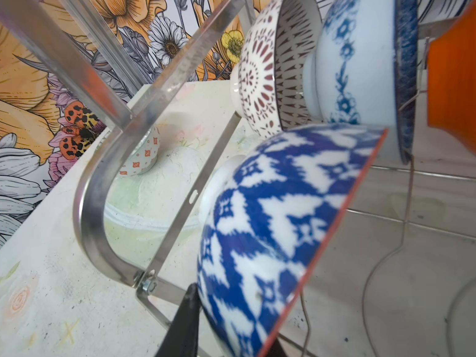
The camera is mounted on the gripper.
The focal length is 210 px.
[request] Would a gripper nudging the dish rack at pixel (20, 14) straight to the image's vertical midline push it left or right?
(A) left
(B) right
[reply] (B) right
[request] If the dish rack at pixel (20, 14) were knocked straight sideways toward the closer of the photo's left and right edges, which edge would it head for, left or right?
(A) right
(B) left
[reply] (B) left
